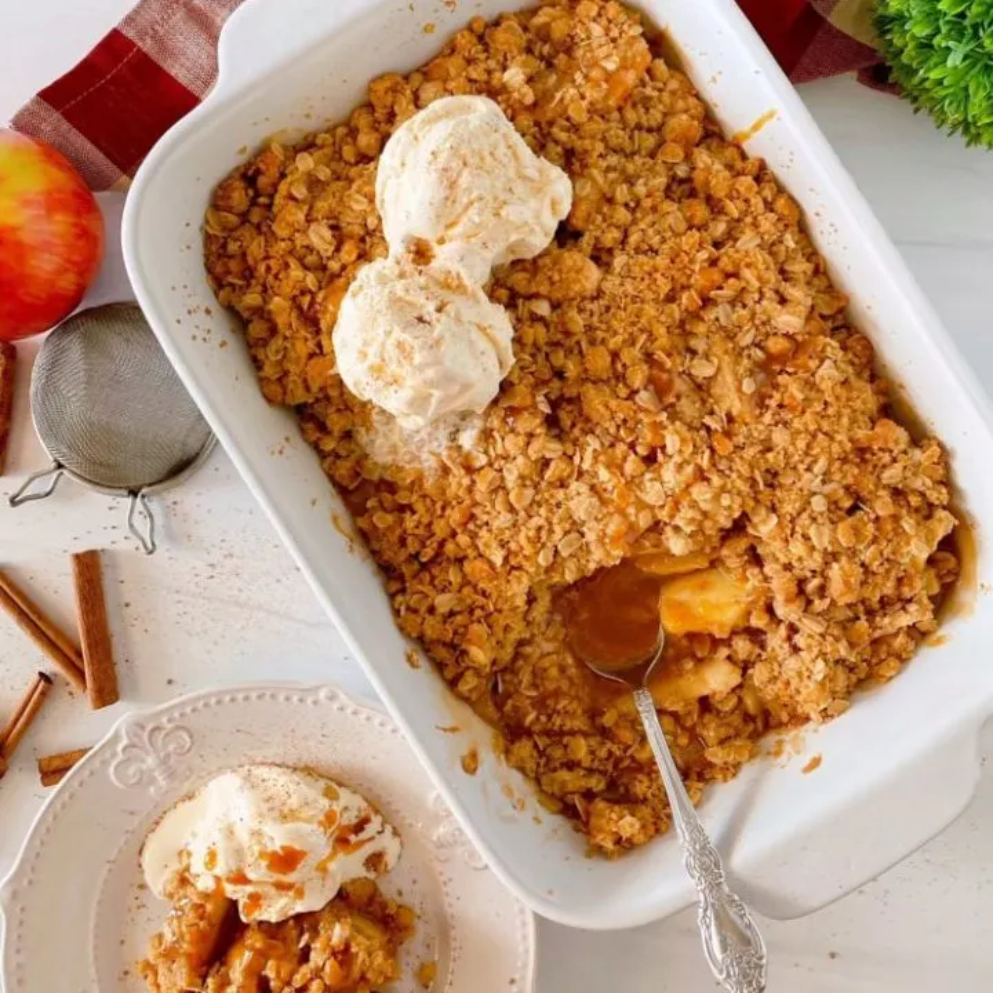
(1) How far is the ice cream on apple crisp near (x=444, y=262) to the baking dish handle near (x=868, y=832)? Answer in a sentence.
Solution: It's about 272mm.
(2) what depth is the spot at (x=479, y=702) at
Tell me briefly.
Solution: 701mm or so.
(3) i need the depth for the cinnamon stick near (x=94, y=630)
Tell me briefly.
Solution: 769mm or so.
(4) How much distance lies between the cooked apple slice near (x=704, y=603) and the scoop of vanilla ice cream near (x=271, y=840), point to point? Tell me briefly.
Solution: Estimated: 215mm.
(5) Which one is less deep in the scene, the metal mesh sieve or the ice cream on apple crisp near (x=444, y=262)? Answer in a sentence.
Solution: The ice cream on apple crisp is in front.
